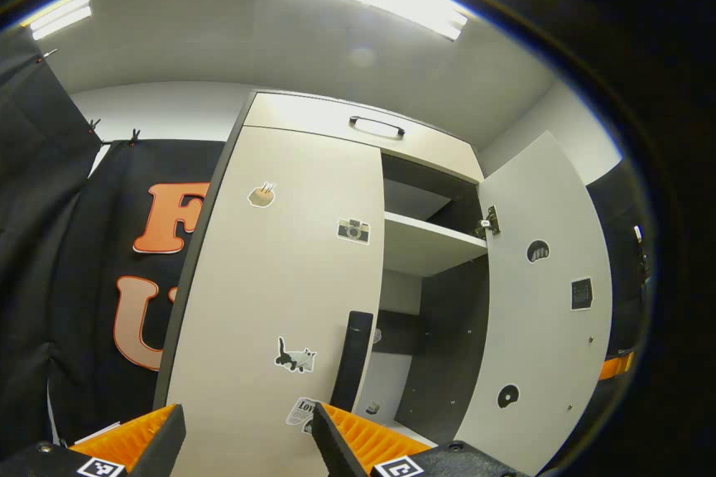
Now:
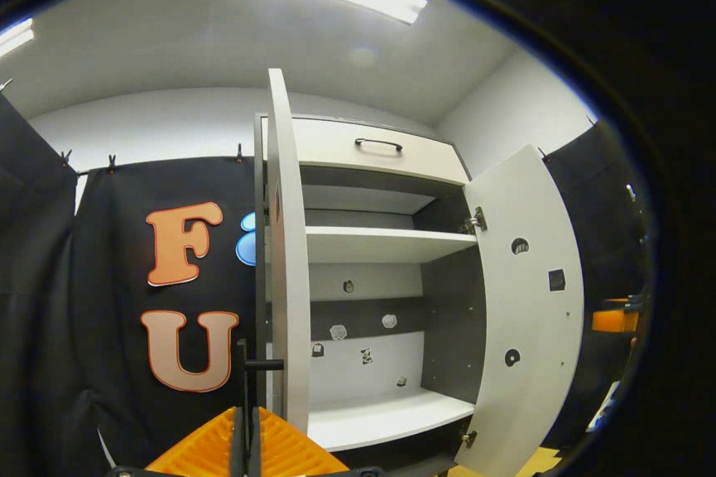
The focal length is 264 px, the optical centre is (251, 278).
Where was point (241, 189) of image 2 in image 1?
hidden
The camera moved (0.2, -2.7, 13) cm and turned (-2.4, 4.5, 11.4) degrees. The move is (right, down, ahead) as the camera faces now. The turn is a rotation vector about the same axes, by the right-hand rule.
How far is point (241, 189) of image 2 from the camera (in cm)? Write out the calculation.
Same point in image 1: hidden, so can't triangulate
Depth by eye ≈ 35.9 cm
